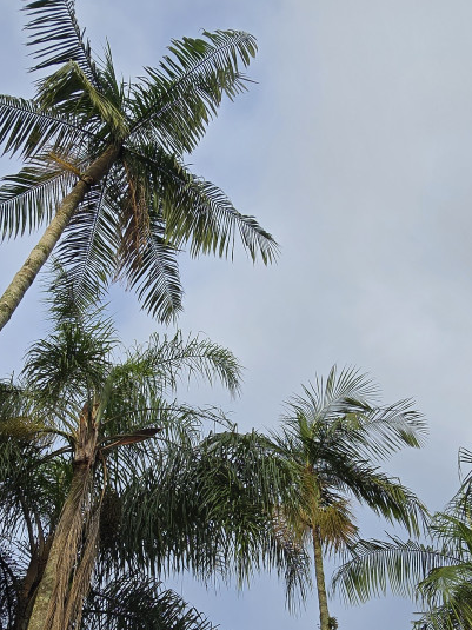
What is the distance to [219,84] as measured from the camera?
1040 cm

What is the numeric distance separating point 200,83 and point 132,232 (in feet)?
6.64

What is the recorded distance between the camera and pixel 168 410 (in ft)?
31.5

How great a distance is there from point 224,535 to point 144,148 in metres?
4.86

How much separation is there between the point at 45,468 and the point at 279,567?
3175mm

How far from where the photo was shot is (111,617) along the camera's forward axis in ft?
30.8

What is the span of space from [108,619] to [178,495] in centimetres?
177

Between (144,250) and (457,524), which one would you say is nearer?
(457,524)

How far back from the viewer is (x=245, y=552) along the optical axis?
9.27 m

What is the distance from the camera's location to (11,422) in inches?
328

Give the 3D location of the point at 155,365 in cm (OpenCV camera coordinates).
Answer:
(-100, 65, 990)

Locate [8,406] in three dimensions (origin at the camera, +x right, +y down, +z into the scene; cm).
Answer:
(-247, 101, 853)

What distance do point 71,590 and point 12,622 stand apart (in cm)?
236

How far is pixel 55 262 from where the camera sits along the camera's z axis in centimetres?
981

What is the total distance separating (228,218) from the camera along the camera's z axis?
414 inches

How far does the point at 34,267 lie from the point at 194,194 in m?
2.88

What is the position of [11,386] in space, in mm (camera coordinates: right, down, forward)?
(-2504, 812, 8770)

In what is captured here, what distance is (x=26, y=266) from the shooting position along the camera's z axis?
8.23m

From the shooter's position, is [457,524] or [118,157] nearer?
[457,524]

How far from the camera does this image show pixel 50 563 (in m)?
7.20
